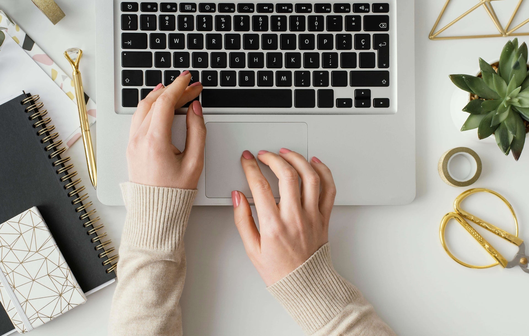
- From this vantage point, how far off is the gold washi tape roll at (x=447, y=167)?
A: 41.4 centimetres B: 28.2 centimetres
- A
- Distance from the ribbed sweater cuff at (x=156, y=215) to the gold pen at (x=82, y=113)?
A: 14.2 centimetres B: 6.5 centimetres
- A
- How far away from the viewer does the black keyboard key at (x=246, y=98) sit?
A: 78.6 centimetres B: 39.3 centimetres
- B
- camera to the gold spiral binding distance pls
A: 40.9 centimetres B: 81.9 centimetres
- A
- Using depth, how far is the gold spiral binding at (x=70, y=177) from the gold washi tape roll at (x=447, y=167)?
A: 40.3 centimetres B: 64.0 centimetres
- A
- Depth reading at the ribbed sweater cuff at (x=156, y=215)?
A: 37.1 centimetres B: 12.4 centimetres C: 7.2 centimetres D: 21.4 centimetres
- A
- Which one is closer up, the surface at (x=138, y=191) or the surface at (x=479, y=216)?
A: the surface at (x=479, y=216) B: the surface at (x=138, y=191)
- B
